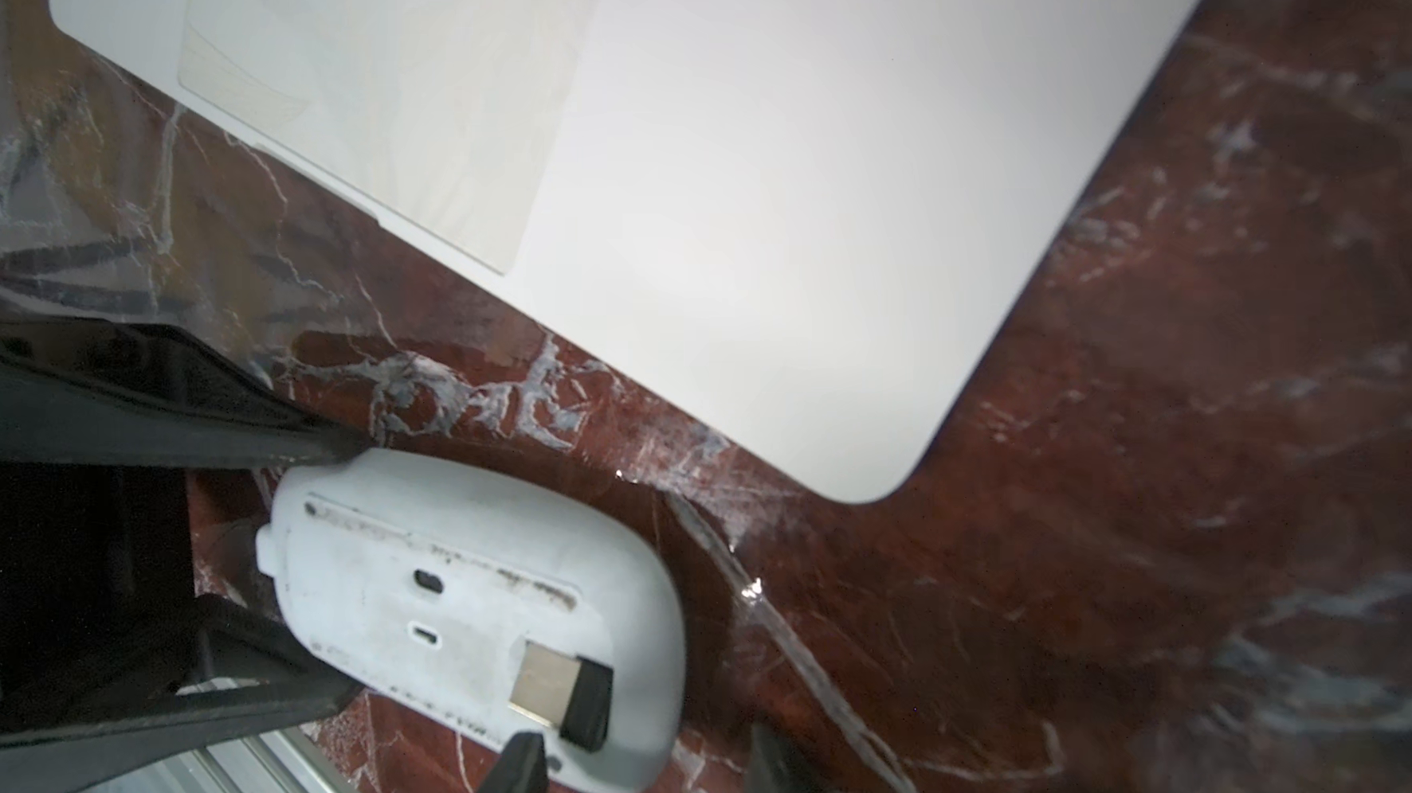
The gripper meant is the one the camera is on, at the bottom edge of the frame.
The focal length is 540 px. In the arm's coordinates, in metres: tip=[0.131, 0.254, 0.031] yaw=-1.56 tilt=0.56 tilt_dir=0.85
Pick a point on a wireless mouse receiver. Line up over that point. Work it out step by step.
Wireless mouse receiver: pixel (559, 687)
Where the gripper would land: (658, 746)
Error right in the image ≈ -0.018 m
Error up in the image ≈ 0.010 m
Image right, in the arm's axes = (cos(yaw), sin(yaw)) = (cos(-1.56), sin(-1.56)) = (0.011, -1.000)
Image up, in the arm's axes = (-sin(yaw), cos(yaw)) = (1.000, 0.011)
Move = error right · image right + error up · image up = -0.018 · (0.011, -1.000) + 0.010 · (1.000, 0.011) = (0.010, 0.018) m
Goal = tip + move = (0.131, 0.254) + (0.010, 0.018) = (0.141, 0.272) m
Distance to move = √(0.010² + 0.018²) = 0.021 m
Lined up before moving (within 0.02 m)? 0.021 ≥ 0.02, so no
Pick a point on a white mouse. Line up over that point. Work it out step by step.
White mouse: pixel (473, 603)
Where the gripper would land: (658, 746)
Error right in the image ≈ -0.038 m
Error up in the image ≈ 0.021 m
Image right, in the arm's axes = (cos(yaw), sin(yaw)) = (cos(-1.56), sin(-1.56)) = (0.011, -1.000)
Image up, in the arm's axes = (-sin(yaw), cos(yaw)) = (1.000, 0.011)
Move = error right · image right + error up · image up = -0.038 · (0.011, -1.000) + 0.021 · (1.000, 0.011) = (0.021, 0.038) m
Goal = tip + move = (0.131, 0.254) + (0.021, 0.038) = (0.152, 0.292) m
Distance to move = √(0.021² + 0.038²) = 0.043 m
Lined up before moving (within 0.02 m)? 0.043 ≥ 0.02, so no
